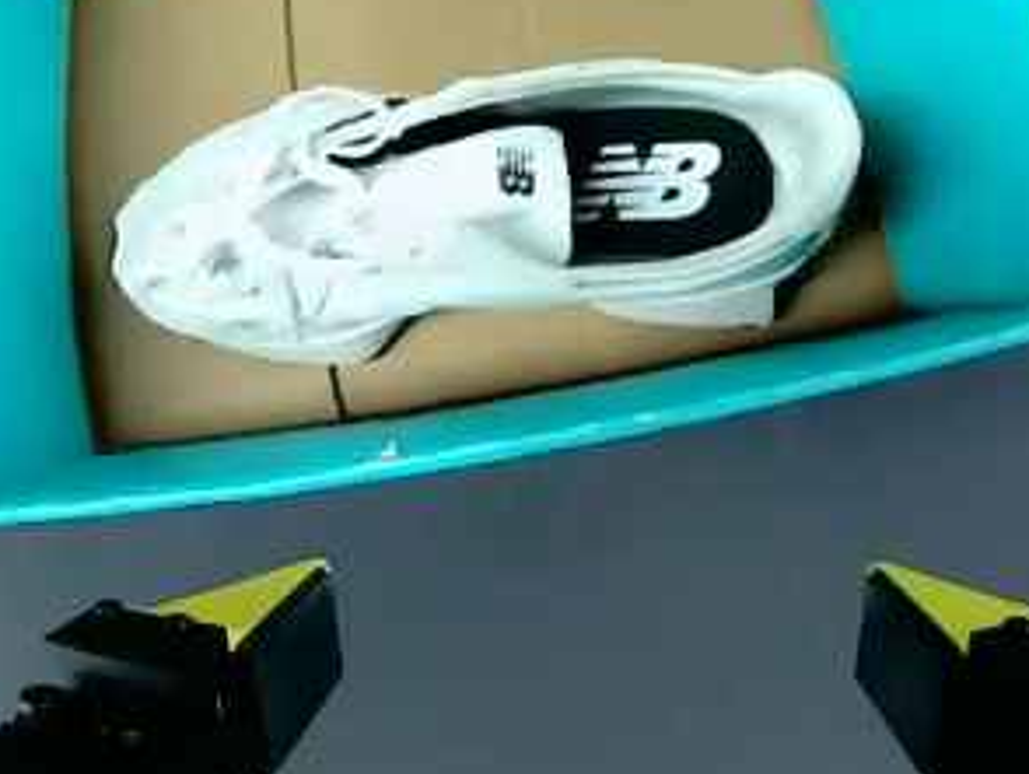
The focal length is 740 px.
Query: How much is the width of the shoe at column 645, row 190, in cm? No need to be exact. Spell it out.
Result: seven centimetres
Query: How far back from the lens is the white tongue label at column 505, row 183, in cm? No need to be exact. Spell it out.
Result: twenty-three centimetres
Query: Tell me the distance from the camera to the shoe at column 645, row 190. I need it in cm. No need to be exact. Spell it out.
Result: twenty-seven centimetres
